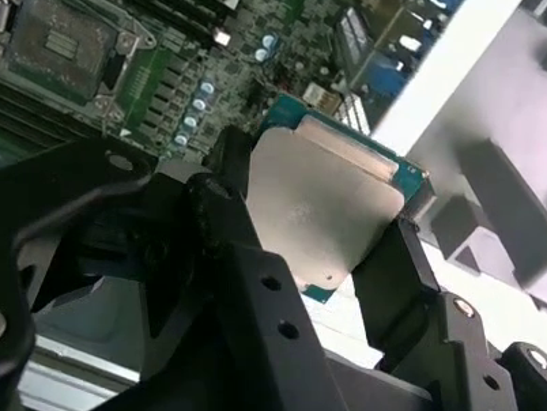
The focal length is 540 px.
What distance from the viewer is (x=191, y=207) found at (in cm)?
10.5

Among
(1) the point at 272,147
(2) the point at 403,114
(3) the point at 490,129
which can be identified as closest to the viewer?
(1) the point at 272,147

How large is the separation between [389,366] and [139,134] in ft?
0.960

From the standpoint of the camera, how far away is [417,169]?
13.9cm

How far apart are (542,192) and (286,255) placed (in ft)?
1.058

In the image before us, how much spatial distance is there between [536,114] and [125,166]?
0.346 meters

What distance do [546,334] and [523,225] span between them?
0.769 ft

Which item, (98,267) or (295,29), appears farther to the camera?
(295,29)

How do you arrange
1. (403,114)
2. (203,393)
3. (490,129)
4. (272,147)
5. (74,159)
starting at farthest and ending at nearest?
1. (490,129)
2. (403,114)
3. (272,147)
4. (74,159)
5. (203,393)

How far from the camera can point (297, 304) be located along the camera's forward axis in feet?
0.275

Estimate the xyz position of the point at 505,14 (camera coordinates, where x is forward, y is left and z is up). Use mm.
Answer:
(182, -78, 64)

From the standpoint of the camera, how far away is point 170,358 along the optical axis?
94 millimetres

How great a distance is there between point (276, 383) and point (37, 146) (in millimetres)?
358

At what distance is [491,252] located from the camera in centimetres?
43.1

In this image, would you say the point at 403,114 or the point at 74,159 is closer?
the point at 74,159

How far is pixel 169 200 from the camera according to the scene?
110 millimetres

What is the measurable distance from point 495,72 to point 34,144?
0.318 meters

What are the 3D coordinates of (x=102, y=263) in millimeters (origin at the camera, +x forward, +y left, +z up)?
(101, 32, -11)

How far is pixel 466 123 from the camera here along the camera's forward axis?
0.377 metres

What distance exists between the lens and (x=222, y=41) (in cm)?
32.0

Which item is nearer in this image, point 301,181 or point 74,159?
point 74,159

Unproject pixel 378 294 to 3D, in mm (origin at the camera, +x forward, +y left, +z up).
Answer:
(138, -27, -23)

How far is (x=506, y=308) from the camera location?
0.469 metres
